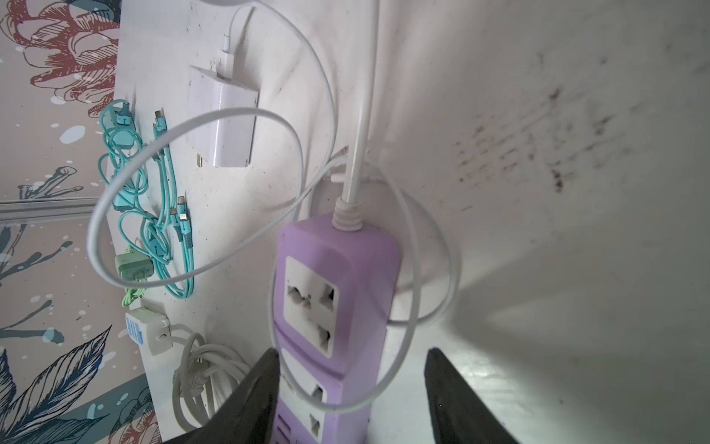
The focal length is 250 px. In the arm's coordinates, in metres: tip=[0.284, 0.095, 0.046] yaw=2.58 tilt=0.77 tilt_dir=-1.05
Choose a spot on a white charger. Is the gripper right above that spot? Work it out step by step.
White charger: at (235, 141)
Where the gripper would land: (370, 344)
Error right in the image ~ -0.119 m
Error up in the image ~ 0.089 m
Image right, in the arm's axes = (cos(yaw), sin(yaw)) = (cos(2.58), sin(2.58)) = (-0.846, 0.533)
Image up, in the arm's axes = (-sin(yaw), cos(yaw)) = (-0.533, -0.846)
Move = error right * image right + error up * image up = -0.119 * (-0.846, 0.533) + 0.089 * (-0.533, -0.846) = (0.053, -0.139) m
New position = tip + move = (0.284, 0.095) + (0.053, -0.139) = (0.337, -0.044) m
Distance to move = sqrt(0.053**2 + (-0.139)**2) = 0.149 m
Lined up (within 0.02 m)? 0.149 >= 0.02, so no
